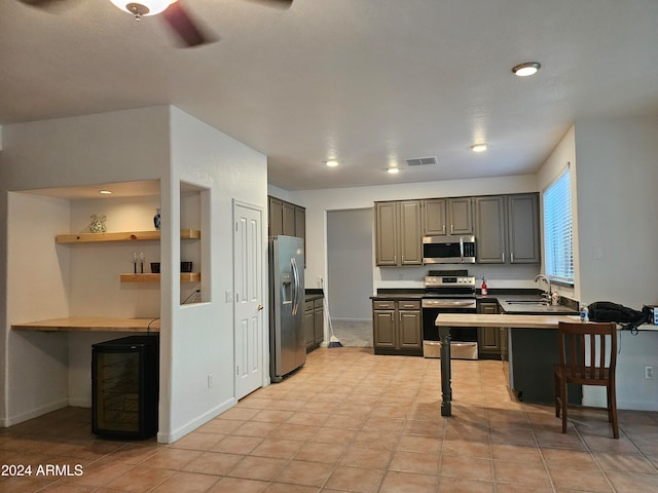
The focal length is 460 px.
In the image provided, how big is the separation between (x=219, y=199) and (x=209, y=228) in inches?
12.9

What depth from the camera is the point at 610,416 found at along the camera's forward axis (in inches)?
139

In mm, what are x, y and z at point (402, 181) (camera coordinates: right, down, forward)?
(1118, -993, 7016)

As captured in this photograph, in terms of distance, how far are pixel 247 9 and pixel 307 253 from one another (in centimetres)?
549

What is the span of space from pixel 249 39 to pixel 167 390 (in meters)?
2.60

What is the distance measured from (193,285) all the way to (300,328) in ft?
6.33

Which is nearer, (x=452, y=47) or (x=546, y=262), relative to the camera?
(x=452, y=47)

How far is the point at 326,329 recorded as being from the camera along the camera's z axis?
7586 mm

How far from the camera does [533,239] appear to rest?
6.50 m

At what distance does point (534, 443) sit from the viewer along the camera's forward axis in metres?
3.38

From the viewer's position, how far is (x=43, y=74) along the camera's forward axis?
3.03 m

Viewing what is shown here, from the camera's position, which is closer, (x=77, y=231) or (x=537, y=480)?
(x=537, y=480)

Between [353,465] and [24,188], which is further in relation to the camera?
[24,188]

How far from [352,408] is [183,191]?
251 centimetres

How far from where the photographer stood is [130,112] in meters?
3.76

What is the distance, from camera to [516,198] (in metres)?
6.60

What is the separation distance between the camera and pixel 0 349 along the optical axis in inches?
158

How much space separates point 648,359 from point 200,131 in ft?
14.4

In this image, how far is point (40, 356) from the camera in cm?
428

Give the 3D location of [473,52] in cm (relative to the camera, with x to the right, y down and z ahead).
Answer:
(88, -118, 281)

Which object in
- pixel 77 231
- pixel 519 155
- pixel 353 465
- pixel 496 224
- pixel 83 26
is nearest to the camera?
pixel 83 26

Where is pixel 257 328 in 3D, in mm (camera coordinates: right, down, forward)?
(-777, 888, 5012)

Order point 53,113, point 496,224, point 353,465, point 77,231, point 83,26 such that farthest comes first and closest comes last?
point 496,224 > point 77,231 > point 53,113 > point 353,465 > point 83,26
